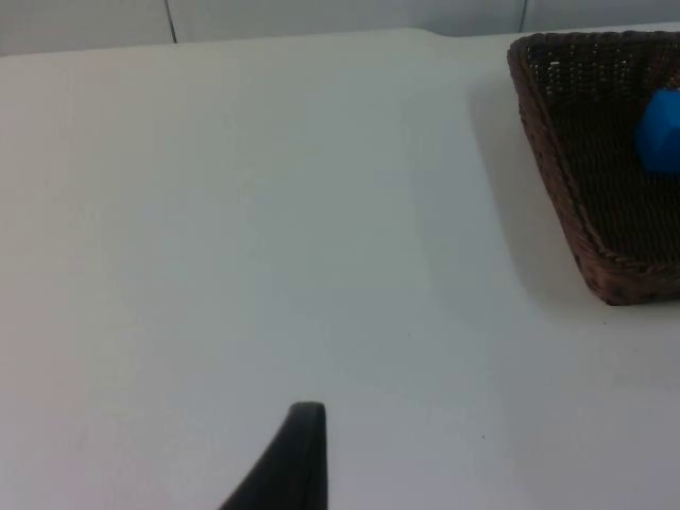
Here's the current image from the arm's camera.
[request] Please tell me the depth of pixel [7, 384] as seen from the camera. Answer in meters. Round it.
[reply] 0.45 m or so.
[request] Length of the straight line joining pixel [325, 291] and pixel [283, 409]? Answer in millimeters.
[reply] It's about 104 mm.
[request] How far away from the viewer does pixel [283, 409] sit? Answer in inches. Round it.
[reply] It's about 17 in away.
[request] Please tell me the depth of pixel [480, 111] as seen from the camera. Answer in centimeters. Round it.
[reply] That's 65 cm.
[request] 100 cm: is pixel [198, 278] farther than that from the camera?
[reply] No.
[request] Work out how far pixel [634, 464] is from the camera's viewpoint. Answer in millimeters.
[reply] Looks like 411 mm.
